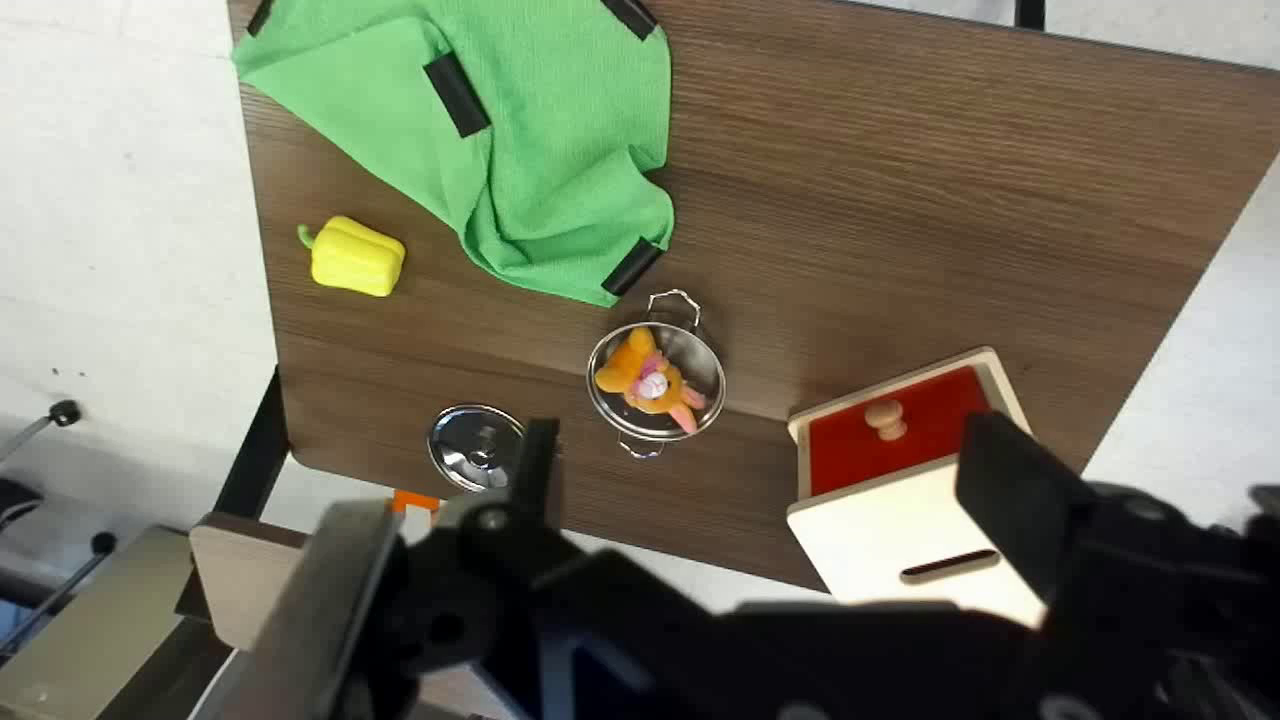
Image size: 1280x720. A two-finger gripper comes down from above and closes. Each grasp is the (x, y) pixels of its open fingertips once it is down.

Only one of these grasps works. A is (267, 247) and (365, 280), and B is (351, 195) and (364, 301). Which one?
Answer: B

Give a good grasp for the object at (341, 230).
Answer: [[351, 301], [370, 207]]

